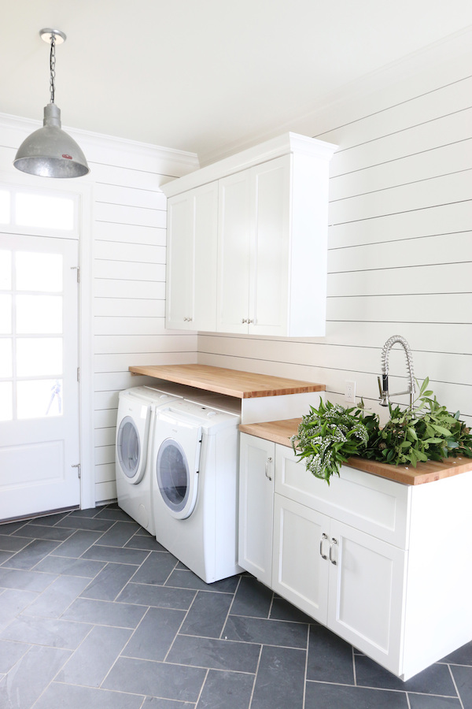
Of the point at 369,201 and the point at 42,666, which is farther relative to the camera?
the point at 369,201

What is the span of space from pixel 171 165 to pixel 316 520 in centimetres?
289

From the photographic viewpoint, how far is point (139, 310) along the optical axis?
385cm

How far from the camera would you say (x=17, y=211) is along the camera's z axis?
10.9 feet

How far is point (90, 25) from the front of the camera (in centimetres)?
218

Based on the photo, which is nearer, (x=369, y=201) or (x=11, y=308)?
(x=369, y=201)

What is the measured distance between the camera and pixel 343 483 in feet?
6.81

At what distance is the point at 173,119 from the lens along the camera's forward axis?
3.22 metres

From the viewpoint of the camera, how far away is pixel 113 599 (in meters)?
2.52

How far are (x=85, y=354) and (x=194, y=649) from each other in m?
2.13

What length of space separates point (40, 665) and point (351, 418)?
63.8 inches

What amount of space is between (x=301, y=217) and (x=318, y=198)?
0.18 metres

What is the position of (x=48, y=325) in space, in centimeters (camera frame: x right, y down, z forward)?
(-130, -20, 349)

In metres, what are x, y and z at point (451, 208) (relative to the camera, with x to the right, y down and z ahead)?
(0.97, -0.66, 2.27)

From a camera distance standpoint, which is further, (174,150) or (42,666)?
(174,150)

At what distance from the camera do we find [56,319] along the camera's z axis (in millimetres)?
3516

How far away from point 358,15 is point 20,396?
291cm

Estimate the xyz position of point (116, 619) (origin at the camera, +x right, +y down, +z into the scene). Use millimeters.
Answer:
(-557, 1238, 2355)

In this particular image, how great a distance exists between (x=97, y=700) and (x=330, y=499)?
1160 millimetres

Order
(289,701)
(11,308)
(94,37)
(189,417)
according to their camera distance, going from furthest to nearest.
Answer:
(11,308) → (189,417) → (94,37) → (289,701)

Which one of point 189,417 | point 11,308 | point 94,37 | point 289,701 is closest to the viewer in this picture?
point 289,701

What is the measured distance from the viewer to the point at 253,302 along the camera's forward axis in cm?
298

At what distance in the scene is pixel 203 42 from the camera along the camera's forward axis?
7.51 feet
